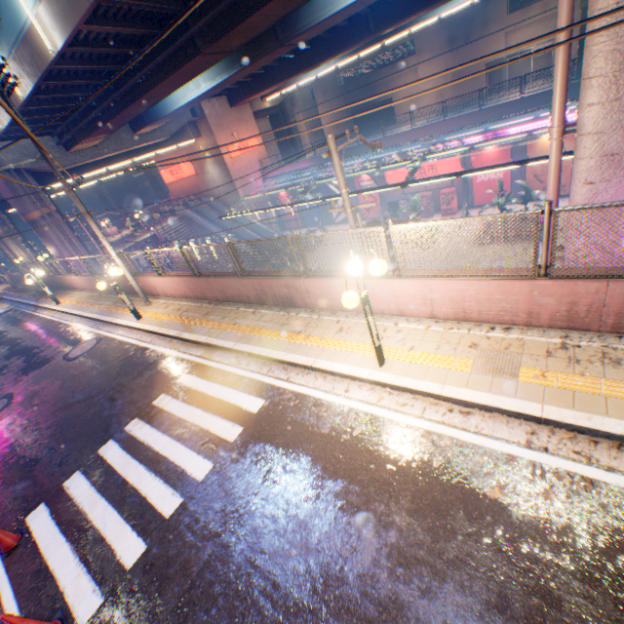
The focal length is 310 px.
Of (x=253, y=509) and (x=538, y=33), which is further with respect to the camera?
(x=538, y=33)

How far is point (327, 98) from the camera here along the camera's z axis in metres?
47.3

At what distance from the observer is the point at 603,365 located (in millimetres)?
4758

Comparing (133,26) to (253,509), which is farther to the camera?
(133,26)

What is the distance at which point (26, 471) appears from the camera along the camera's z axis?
7.34 metres

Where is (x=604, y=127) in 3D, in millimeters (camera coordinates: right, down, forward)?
(4629, -2929, 4945)

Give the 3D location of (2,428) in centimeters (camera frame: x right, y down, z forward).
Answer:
(-927, 349, 934)

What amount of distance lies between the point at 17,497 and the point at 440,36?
5161 centimetres

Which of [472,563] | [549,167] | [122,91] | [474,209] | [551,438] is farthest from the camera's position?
[474,209]

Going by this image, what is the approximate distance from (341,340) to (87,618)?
6.00 m

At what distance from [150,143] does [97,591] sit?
31.2m

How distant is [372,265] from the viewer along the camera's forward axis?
17.2 feet

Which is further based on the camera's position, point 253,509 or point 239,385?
point 239,385

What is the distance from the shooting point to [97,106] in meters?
17.7

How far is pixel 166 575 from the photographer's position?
445cm

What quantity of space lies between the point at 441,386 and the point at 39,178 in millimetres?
29562

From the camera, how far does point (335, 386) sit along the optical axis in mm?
6422

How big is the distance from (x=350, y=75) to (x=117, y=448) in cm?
5379

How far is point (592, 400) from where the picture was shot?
438cm

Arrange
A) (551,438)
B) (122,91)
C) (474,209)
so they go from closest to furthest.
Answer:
(551,438)
(122,91)
(474,209)

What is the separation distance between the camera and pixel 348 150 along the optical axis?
29.2 meters

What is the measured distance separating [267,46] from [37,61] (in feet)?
33.2

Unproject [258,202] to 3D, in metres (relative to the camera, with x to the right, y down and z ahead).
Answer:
(-6.18, -12.76, 36.28)
